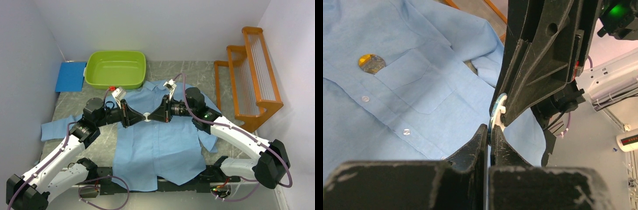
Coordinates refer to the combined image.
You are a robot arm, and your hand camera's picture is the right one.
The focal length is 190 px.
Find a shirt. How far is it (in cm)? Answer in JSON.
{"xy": [402, 96], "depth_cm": 36.1}
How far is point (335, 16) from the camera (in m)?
0.338
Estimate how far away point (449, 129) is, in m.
0.389
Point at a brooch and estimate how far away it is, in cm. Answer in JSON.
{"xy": [497, 111], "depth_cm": 14.5}
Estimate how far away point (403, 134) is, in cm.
33.6
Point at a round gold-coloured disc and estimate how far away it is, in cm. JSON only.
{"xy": [371, 63], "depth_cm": 35.7}
